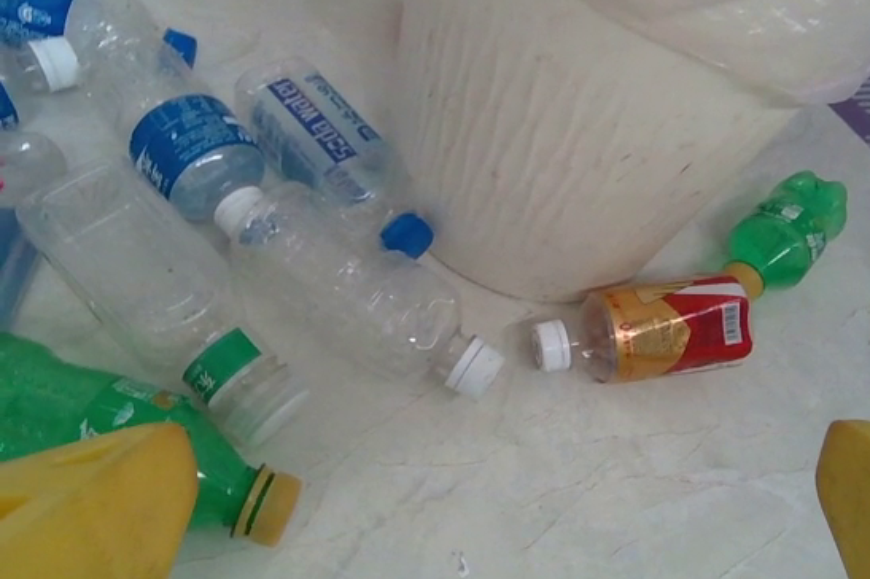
Q: Does moving the red-and-gold labelled bottle at x=638, y=331 a short way to the left in the image take it farther from the green bottle at x=780, y=242?
A: yes
Q: If a grayscale depth render shows close things white and distant things black, which would be whiter, the green bottle at x=780, y=242 or the green label at x=234, y=350?
A: the green label
Q: With x set to the red-and-gold labelled bottle at x=638, y=331's center column, would img[:, :x] contain the green bottle at x=780, y=242's center?
A: no
Q: When the gripper slides sideways to push the green label at x=234, y=350, which side of the gripper trails, right or left, from the camera's view?
A: right
Q: Which half of the photo should I crop off to remove the green label at x=234, y=350, right or left?
A: left
Q: In a coordinate system for this image where y increases upward, would the green bottle at x=780, y=242 get a lower y value than the red-and-gold labelled bottle at x=638, y=331?
A: no
